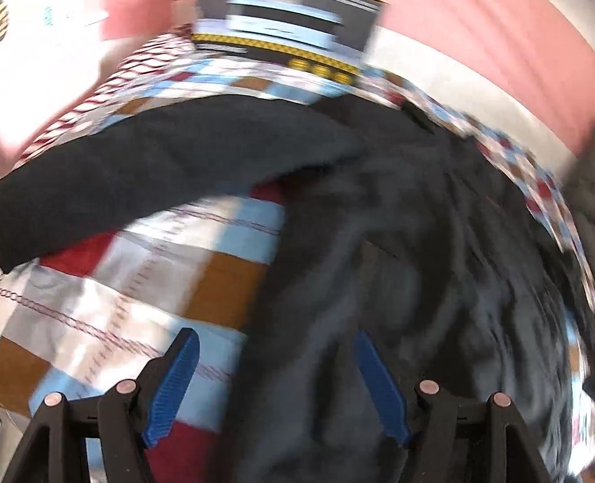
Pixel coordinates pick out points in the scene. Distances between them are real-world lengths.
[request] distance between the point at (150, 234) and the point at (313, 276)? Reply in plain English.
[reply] Estimated: 0.149m.
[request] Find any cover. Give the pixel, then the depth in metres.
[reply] (102, 287), 0.177m
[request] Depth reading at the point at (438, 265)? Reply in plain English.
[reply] Estimated at 0.249m.
